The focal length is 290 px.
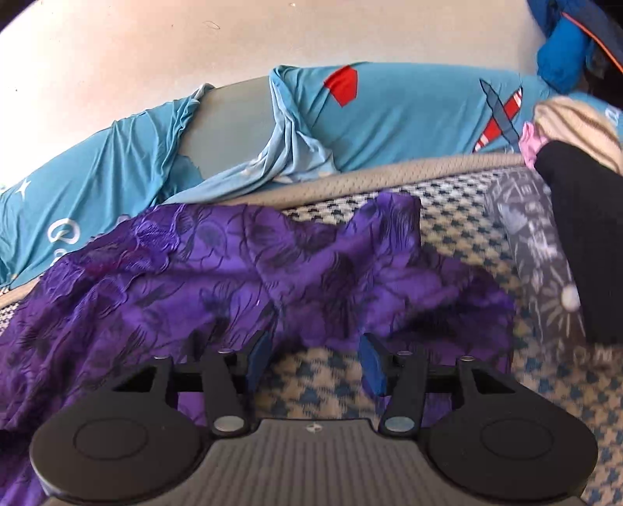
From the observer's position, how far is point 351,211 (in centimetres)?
33.3

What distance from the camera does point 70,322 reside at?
0.749ft

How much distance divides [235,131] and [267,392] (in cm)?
30.7

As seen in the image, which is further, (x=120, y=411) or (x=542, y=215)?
(x=542, y=215)

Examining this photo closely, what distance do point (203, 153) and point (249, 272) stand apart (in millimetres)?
193

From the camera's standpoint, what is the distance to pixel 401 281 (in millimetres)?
200

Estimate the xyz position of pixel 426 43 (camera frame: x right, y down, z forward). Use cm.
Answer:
(20.0, -39.8, 36.8)

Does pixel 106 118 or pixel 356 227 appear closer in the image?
pixel 356 227

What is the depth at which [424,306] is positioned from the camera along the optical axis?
186 mm

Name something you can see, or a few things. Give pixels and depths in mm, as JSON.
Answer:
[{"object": "blue-and-cream houndstooth mat", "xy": [460, 234], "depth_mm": 284}, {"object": "grey headboard", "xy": [230, 125], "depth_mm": 331}, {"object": "plain pale wall", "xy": [156, 51], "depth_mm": 297}]

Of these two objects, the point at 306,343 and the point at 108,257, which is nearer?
the point at 306,343

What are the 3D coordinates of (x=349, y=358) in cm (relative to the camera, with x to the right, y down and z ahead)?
(2.8, 6.6, 21.0)

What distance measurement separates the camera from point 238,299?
0.768 ft

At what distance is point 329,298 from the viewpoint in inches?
8.69

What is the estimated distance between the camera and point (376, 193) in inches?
14.46

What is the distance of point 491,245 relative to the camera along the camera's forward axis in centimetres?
26.5

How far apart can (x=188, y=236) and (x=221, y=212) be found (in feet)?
0.148

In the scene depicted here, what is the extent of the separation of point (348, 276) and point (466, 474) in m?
0.199
